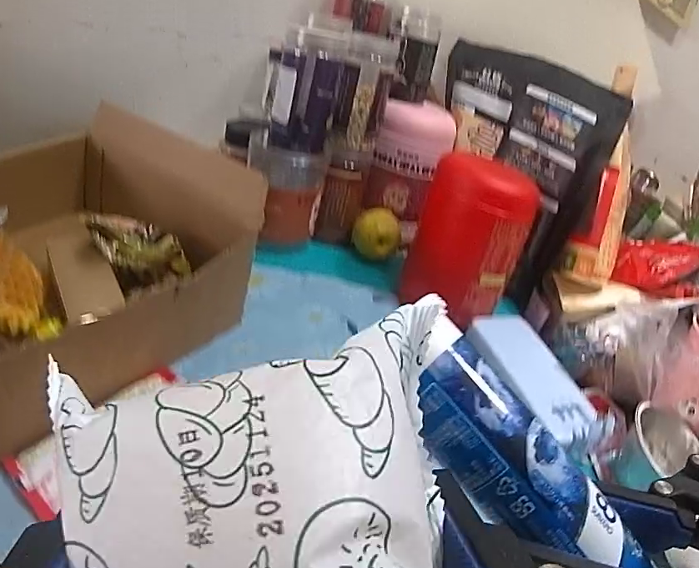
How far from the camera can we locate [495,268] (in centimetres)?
44.7

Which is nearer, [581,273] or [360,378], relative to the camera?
[360,378]

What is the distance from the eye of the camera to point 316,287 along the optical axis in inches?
18.91

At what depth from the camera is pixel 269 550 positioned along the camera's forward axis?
67 mm

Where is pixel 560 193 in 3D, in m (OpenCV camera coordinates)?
(0.220, -0.095, 0.493)

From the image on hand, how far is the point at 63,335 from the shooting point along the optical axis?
236 mm

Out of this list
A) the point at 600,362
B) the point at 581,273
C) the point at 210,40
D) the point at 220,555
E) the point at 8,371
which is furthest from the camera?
the point at 210,40

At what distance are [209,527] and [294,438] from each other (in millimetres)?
19

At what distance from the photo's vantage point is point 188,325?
0.34m

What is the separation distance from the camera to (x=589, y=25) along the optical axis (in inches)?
22.28

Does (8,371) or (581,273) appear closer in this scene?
(8,371)

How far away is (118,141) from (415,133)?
0.30 meters

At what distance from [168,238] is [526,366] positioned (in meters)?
0.32

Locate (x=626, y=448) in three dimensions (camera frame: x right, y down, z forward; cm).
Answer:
(22.9, 12.2, 35.5)

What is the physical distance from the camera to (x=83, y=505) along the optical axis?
0.07 meters

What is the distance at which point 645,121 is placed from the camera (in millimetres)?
649

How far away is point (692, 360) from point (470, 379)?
37.1 cm

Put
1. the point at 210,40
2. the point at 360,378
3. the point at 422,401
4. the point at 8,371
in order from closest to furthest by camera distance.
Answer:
1. the point at 360,378
2. the point at 422,401
3. the point at 8,371
4. the point at 210,40

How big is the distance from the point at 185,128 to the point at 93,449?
0.65 m

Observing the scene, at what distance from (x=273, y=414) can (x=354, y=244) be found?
48.8cm

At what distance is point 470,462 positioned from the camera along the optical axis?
0.394ft

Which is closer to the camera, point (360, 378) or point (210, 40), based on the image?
point (360, 378)

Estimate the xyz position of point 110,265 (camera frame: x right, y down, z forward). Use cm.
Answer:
(-18.2, -1.7, 36.3)
